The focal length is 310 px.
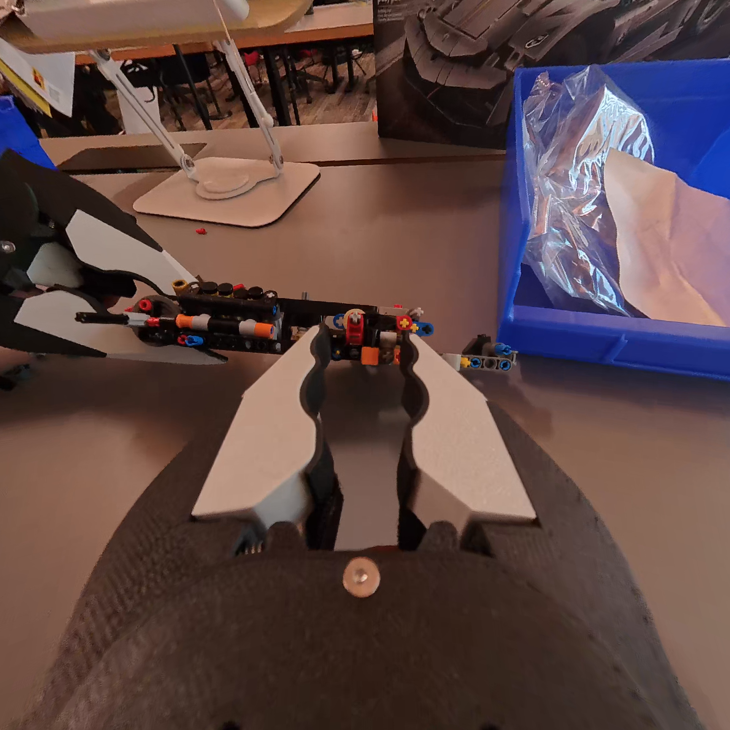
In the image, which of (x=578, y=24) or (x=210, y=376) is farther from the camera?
(x=578, y=24)

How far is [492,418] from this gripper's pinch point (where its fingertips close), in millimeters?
81

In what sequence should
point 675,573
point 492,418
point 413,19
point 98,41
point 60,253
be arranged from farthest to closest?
point 413,19 > point 98,41 > point 60,253 > point 675,573 > point 492,418

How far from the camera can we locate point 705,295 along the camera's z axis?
22.3 cm

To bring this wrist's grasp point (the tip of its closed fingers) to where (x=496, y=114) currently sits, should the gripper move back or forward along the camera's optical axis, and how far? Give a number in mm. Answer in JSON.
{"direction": "forward", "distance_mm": 252}

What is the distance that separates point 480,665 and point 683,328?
207 mm

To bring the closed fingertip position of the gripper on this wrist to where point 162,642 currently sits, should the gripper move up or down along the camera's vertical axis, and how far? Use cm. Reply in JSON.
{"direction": "down", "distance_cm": 5.3}

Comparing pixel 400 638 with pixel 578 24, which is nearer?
pixel 400 638

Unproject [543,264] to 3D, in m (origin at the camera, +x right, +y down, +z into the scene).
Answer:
(0.104, -0.059, 0.178)

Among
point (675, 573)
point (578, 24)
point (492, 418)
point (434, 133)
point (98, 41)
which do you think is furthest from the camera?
point (434, 133)

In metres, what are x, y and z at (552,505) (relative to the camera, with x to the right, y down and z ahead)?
(0.039, 0.029, 0.064)

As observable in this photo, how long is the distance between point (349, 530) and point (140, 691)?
14.2cm

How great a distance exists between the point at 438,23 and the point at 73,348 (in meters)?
0.511

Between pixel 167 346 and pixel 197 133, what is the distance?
610 millimetres

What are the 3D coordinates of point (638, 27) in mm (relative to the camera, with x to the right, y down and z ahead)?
(271, -334, 303)

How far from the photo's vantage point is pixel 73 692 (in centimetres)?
4.1

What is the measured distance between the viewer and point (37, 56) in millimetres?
366

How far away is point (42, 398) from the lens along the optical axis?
0.240 metres

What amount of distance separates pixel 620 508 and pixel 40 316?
0.325 metres

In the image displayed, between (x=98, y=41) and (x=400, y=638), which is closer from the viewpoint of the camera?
(x=400, y=638)

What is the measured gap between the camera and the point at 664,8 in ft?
0.948

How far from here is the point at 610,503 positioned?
0.544 feet

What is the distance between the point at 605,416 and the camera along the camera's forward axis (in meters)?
0.194

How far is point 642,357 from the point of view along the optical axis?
0.177 meters

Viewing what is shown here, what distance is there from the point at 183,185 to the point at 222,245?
0.596 feet

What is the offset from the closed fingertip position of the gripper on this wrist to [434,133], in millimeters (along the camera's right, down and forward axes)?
(103, -329, 303)

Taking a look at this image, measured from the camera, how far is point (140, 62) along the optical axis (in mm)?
1446
